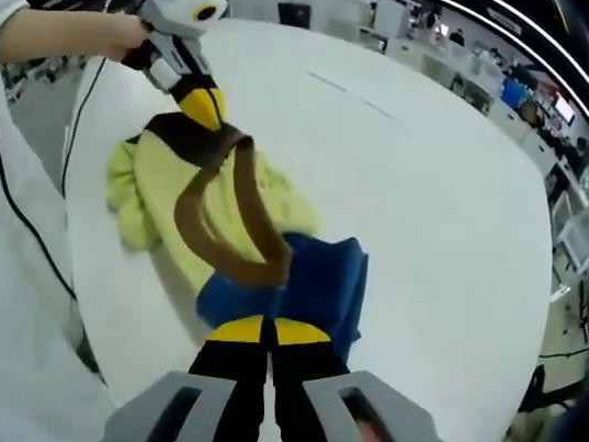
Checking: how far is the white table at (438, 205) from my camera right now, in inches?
10.9

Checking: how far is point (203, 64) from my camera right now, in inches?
8.2

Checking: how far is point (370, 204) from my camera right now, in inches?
10.3

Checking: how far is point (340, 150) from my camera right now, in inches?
12.3

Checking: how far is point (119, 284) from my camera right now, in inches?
6.6

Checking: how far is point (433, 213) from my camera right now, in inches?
10.5

